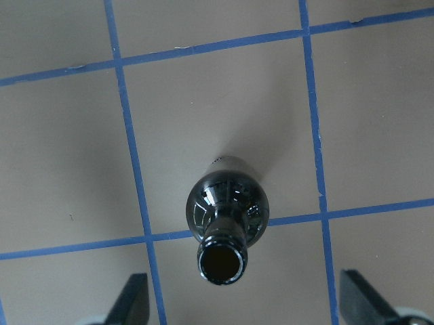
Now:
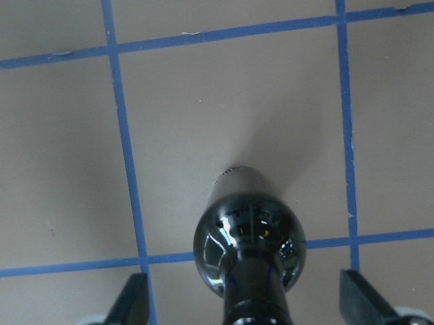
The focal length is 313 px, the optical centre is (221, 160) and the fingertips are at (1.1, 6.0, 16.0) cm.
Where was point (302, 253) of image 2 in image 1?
[266, 216]
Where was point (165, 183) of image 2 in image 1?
[165, 172]
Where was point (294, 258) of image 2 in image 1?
[259, 218]
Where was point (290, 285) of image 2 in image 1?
[256, 239]
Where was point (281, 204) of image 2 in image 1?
[254, 180]
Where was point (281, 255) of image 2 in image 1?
[248, 215]
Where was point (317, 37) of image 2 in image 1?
[286, 47]
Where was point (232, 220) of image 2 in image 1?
[213, 190]
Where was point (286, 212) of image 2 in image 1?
[255, 186]
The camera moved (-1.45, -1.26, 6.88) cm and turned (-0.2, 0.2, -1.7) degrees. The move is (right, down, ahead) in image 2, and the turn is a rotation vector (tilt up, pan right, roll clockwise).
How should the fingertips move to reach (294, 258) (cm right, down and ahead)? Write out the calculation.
Match in image 1: (259, 218)
Lens distortion: small
Without the rotation = (259, 218) rotated by (0.2, -0.2, 1.7) degrees = (256, 218)
Parallax in y = 218 − 258 = -40 px
Pixels from centre = 218 − 160 = 58 px
Depth = (focal length × move down − pixels from centre × move ahead) / parallax = (313 × (-1.26) − 58 × 6.88) / (-40) = (-394.38 − 399.04) / (-40) = -793.42 / (-40) = 19.8 cm
Right of the camera = (x − centre x) × depth / focal length = (294 − 221) × 19.8 / 313 = 4.6 cm
Down from the camera = (y − centre y) × depth / focal length = (258 − 160) × 19.8 / 313 = 6.2 cm
Offset = (right, down, depth) − fingertips = (4.6, 6.2, 19.8) − (1.1, 6.0, 16.0) = (3.5, 0.2, 3.8) cm
Would the fingertips close on that exact spot? no
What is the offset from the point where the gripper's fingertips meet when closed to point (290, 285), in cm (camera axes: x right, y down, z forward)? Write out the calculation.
Match in image 1: (256, 239)
Lens distortion: small
Without the rotation = (256, 239) rotated by (0.2, -0.2, 1.7) degrees = (253, 239)
Parallax in y = 239 − 285 = -46 px
Pixels from centre = 239 − 160 = 79 px
Depth = (focal length × move down − pixels from centre × move ahead) / parallax = (313 × (-1.26) − 79 × 6.88) / (-46) = (-394.38 − 543.52) / (-46) = -937.9 / (-46) = 20.4 cm
Right of the camera = (x − centre x) × depth / focal length = (290 − 221) × 20.4 / 313 = 4.5 cm
Down from the camera = (y − centre y) × depth / focal length = (285 − 160) × 20.4 / 313 = 8.1 cm
Offset = (right, down, depth) − fingertips = (4.5, 8.1, 20.4) − (1.1, 6.0, 16.0) = (3.4, 2.1, 4.4) cm
Would the fingertips close on that exact spot? no
